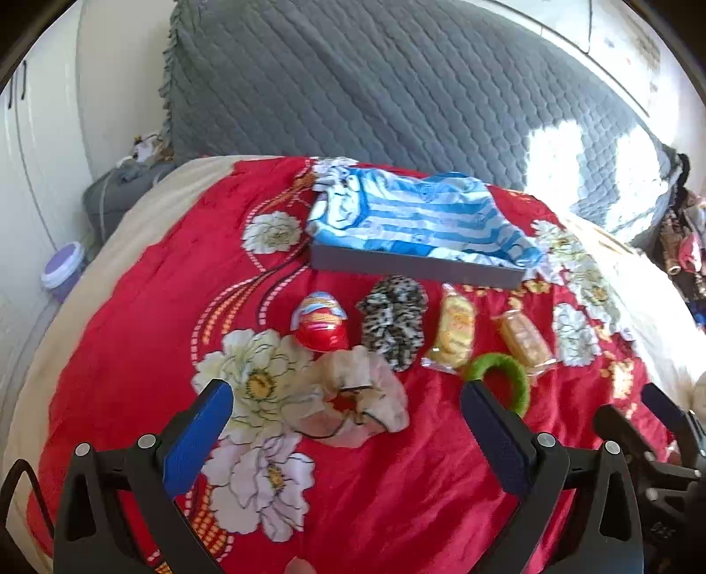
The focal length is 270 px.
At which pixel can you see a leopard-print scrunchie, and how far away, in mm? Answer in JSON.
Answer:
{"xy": [392, 318], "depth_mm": 282}

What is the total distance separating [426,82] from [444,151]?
0.199 metres

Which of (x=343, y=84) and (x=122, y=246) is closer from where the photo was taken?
(x=122, y=246)

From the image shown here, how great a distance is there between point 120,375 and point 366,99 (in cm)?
73.3

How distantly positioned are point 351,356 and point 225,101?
28.29 inches

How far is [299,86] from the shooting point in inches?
20.24

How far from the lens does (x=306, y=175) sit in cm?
52.5

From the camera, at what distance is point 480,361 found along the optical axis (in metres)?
0.256

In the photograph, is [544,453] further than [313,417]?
No

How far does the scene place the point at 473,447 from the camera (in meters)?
0.210

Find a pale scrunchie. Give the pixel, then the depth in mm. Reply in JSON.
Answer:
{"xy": [379, 397], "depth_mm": 205}

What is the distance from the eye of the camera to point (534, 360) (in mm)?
245

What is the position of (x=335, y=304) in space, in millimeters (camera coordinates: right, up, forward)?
(-14, -2, 283)

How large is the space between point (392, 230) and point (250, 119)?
0.516 m

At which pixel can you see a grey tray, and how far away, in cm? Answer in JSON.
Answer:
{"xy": [414, 264], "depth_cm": 33.9}

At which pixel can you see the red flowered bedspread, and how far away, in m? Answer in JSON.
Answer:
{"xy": [397, 476], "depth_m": 0.196}

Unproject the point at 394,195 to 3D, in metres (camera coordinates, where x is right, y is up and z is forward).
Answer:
(0.083, 0.197, 0.475)

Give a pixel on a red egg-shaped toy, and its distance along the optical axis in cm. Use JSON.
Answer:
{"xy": [320, 324], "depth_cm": 26.5}

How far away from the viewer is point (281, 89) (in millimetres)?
516

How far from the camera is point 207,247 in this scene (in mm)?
370

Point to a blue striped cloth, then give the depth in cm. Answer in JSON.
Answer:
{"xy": [419, 217], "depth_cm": 43.2}

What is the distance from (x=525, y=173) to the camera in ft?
2.072
